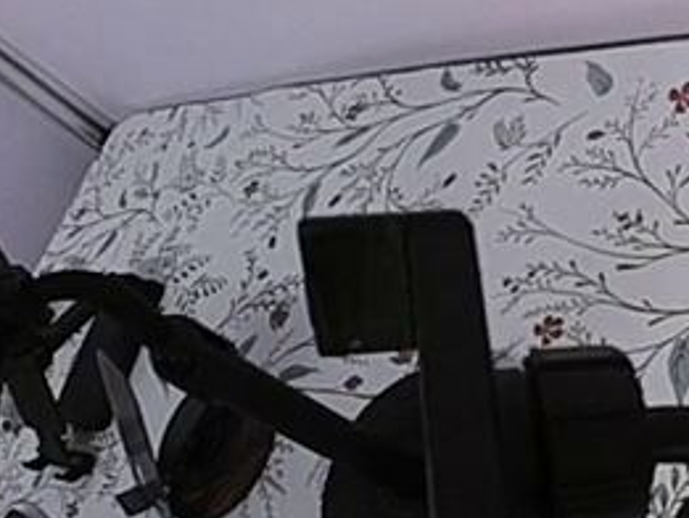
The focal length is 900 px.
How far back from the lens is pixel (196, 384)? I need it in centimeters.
29.2 centimeters.

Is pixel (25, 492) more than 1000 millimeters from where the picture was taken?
No.

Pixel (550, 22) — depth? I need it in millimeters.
470 millimeters.

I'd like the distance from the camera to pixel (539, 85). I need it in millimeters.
464 millimeters.

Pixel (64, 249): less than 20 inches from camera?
No.

